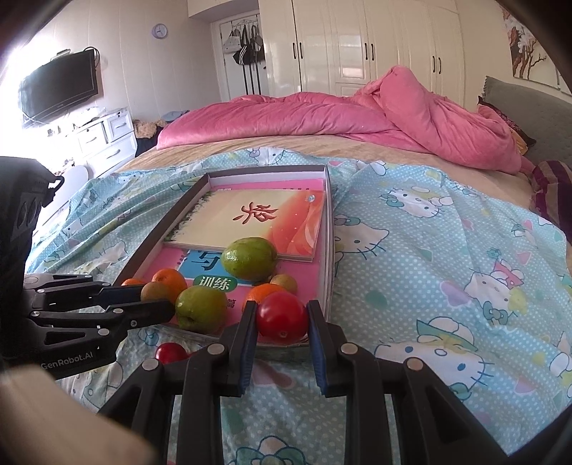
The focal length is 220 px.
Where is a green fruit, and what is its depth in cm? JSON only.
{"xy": [249, 259], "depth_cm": 19.5}
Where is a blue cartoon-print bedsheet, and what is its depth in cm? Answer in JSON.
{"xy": [451, 277], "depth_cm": 18.1}
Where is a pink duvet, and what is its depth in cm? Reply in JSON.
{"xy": [394, 112], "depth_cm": 48.9}
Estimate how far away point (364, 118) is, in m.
0.560
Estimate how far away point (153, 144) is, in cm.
140.3
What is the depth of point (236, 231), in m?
0.265
